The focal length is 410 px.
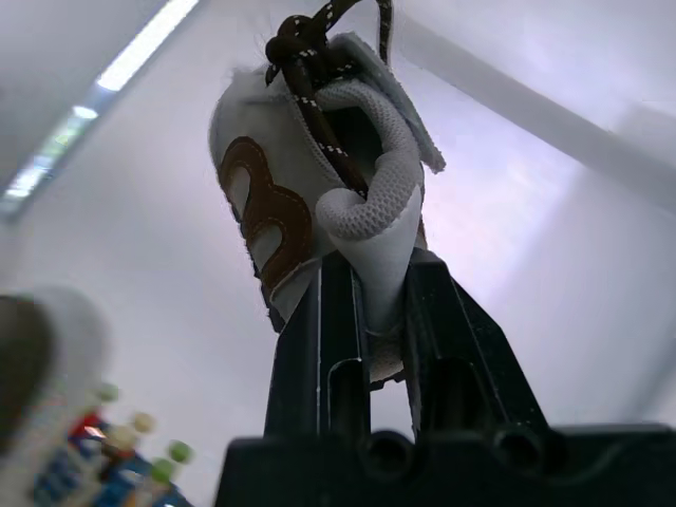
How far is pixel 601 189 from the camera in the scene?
93.3cm

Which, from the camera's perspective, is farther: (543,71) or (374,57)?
(543,71)

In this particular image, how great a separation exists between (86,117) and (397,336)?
3.826 ft

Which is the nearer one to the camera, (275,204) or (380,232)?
(380,232)

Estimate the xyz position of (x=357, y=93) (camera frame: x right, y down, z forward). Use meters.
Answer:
(0.004, -0.038, 0.097)

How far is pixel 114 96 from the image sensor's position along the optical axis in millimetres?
1007

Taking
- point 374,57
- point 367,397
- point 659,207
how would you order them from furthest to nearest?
point 659,207 > point 374,57 > point 367,397

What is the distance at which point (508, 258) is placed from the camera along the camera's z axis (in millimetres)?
913

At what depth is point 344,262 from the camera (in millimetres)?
82

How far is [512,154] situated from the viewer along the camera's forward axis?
963mm

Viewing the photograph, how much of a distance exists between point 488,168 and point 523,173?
3.17 inches

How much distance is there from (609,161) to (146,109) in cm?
109.5

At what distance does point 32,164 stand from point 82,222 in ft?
0.728

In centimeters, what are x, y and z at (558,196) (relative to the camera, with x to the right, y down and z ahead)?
(50.1, -13.2, 93.6)

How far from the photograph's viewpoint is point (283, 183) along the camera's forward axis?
0.117 metres

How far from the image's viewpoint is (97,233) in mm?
928

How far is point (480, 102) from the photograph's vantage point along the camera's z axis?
997 millimetres

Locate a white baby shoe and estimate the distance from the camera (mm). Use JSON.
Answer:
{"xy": [306, 181], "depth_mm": 110}
